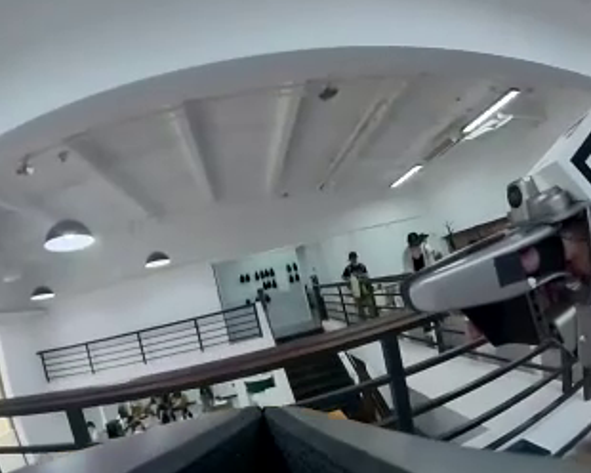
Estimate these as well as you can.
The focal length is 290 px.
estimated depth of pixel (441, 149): 532.2 centimetres
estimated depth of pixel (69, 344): 552.2 centimetres
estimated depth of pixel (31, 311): 525.8 centimetres
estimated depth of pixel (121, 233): 584.3 centimetres
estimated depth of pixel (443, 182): 665.4 centimetres
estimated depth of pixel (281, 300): 638.8 centimetres
